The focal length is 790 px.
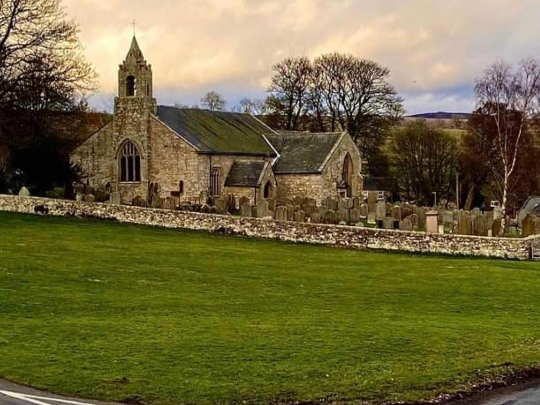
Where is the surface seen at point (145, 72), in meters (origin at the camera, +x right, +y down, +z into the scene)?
(-8.23, -8.55, 52.22)

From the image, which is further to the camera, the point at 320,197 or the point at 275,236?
the point at 320,197

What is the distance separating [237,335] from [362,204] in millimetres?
34229

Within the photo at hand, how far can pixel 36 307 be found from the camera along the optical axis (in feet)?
58.1

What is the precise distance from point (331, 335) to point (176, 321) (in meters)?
3.38

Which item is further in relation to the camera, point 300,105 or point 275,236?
point 300,105

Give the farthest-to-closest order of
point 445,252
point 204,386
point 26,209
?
point 26,209, point 445,252, point 204,386

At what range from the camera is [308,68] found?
259 feet

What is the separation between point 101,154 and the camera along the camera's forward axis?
54.9m

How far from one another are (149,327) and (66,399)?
454cm

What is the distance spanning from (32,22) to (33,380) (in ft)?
117

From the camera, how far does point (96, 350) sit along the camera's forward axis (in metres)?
14.2

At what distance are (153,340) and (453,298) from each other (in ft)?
32.2

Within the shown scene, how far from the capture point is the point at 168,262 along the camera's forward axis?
2651 cm

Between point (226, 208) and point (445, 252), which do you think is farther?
point (226, 208)

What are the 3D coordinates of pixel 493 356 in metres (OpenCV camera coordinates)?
(4.17, 2.86, 14.75)

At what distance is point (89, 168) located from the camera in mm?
55153

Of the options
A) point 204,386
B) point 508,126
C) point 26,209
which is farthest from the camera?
point 508,126

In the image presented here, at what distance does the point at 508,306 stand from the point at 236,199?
109 ft

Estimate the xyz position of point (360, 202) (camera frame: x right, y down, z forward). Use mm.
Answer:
(6117, 15, 53470)

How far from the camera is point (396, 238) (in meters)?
32.9

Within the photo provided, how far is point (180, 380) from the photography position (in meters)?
12.5

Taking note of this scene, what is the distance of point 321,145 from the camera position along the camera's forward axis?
56.6 metres
